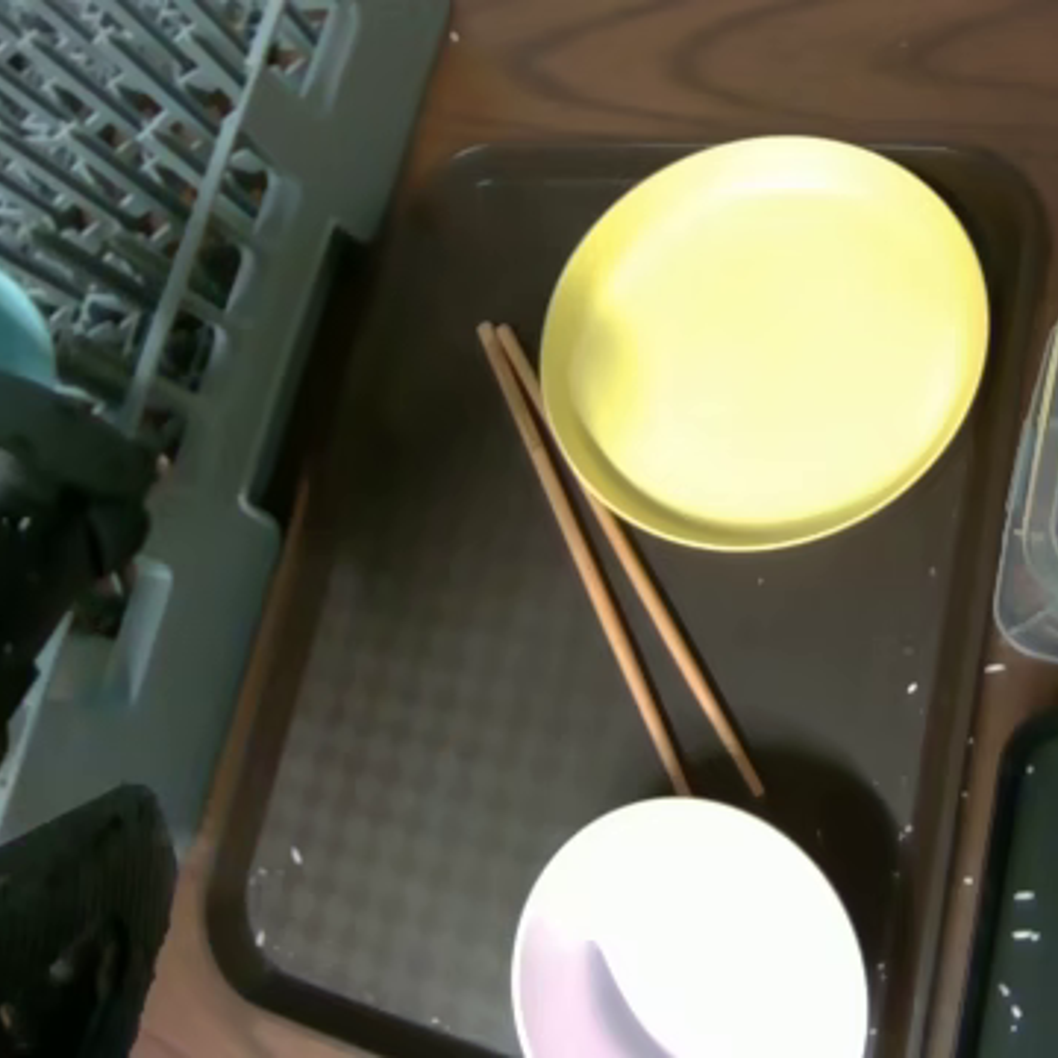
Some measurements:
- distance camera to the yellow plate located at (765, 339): 41.1 cm.
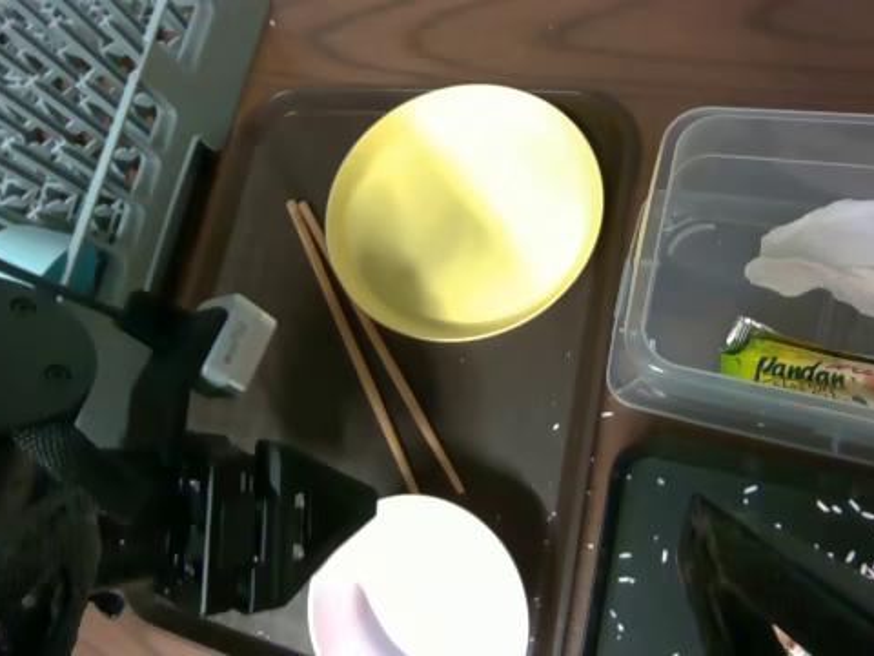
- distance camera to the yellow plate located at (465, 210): 41.1 cm.
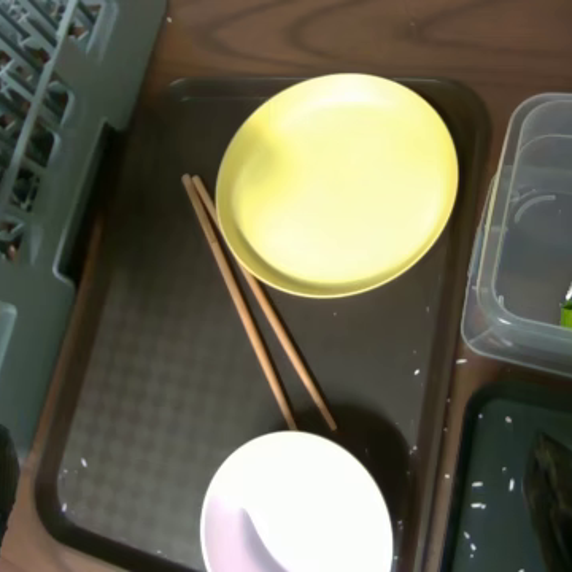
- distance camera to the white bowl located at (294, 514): 34.6 cm.
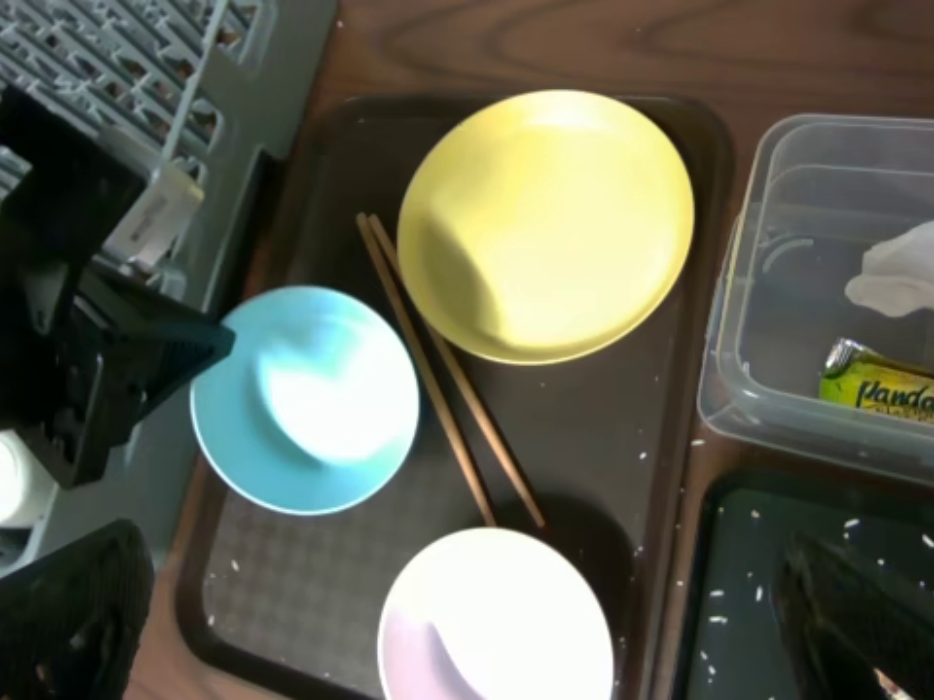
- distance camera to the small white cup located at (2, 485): 36.5 cm.
